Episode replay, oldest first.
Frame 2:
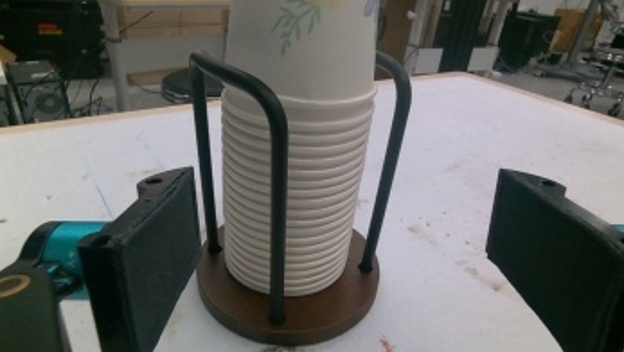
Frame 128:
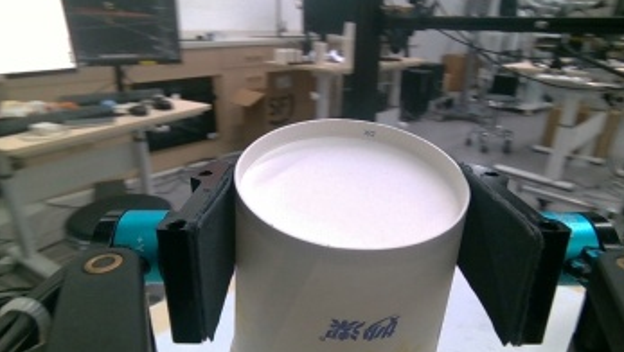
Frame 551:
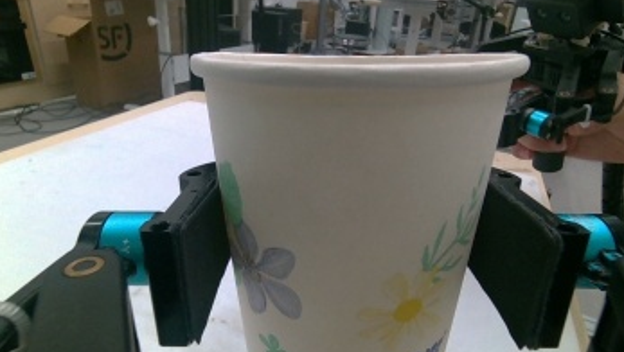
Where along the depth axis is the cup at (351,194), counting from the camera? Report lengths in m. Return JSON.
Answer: {"value_m": 0.069}
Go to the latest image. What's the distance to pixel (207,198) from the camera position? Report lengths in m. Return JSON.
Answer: {"value_m": 0.084}
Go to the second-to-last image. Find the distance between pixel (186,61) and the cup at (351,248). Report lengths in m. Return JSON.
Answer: {"value_m": 2.824}
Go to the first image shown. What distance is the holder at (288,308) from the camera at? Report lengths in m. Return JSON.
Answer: {"value_m": 0.201}
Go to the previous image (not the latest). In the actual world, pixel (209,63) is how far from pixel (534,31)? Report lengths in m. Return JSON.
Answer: {"value_m": 2.188}
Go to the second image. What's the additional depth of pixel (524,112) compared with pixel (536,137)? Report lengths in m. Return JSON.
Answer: {"value_m": 0.988}
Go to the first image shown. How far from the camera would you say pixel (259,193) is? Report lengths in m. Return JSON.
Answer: {"value_m": 0.176}
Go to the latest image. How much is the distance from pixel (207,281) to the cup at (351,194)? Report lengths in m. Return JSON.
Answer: {"value_m": 0.038}
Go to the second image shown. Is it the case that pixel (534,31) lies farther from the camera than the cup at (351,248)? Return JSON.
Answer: {"value": true}
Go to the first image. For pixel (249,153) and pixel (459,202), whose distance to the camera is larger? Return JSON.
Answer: {"value": "pixel (459,202)"}
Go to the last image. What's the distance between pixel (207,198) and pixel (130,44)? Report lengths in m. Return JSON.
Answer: {"value_m": 2.633}
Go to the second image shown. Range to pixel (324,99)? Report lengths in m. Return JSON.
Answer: {"value_m": 2.372}
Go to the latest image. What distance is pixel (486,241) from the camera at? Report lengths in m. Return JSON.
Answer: {"value_m": 0.090}
